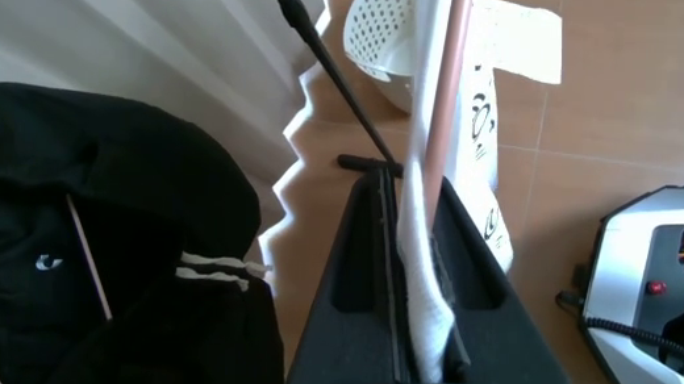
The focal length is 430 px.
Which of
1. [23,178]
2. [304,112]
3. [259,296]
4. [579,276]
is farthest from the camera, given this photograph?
[304,112]

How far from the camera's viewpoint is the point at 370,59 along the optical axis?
136.4 centimetres

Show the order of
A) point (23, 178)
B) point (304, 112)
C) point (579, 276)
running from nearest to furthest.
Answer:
point (23, 178) < point (579, 276) < point (304, 112)

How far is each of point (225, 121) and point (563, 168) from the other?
38.08 inches

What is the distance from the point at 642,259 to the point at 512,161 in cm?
47.9

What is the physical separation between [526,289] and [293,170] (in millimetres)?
852

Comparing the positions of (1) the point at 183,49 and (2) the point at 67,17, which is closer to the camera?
(2) the point at 67,17

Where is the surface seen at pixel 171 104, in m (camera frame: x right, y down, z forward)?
(-0.377, -0.195, 0.966)

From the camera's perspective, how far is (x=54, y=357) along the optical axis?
0.354m

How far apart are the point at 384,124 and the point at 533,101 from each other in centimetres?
47.8

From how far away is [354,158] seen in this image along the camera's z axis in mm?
1412

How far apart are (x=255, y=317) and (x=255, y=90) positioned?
0.849 metres

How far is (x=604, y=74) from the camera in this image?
1.230 metres

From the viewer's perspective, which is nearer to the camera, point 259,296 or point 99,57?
point 259,296

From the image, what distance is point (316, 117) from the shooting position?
5.037 feet

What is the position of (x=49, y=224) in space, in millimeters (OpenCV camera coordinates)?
(-270, 30, 404)

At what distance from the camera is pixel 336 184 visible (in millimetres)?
1439

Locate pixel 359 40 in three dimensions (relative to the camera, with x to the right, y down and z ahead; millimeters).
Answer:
(55, -459, 1285)

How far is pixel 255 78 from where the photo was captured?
1224mm

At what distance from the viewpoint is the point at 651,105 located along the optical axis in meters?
1.158

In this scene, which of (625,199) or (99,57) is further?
(625,199)

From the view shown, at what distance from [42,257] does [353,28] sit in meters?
1.051

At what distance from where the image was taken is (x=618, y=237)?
0.895 m
